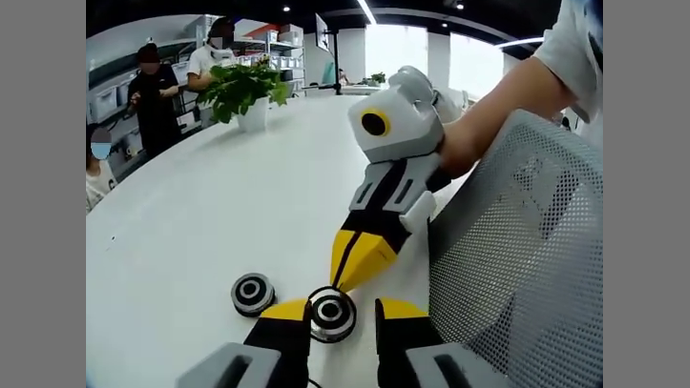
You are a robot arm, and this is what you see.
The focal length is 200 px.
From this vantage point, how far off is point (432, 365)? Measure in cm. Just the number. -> 4.2
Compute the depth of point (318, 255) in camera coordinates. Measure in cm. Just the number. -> 21.2
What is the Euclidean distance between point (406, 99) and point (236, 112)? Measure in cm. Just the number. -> 71.5
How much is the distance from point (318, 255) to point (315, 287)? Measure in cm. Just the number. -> 4.0
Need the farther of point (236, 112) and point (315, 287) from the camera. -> point (236, 112)
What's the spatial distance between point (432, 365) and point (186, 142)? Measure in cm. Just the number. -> 120.3
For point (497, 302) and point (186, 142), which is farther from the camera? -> point (186, 142)
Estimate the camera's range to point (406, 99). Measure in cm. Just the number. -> 14.8
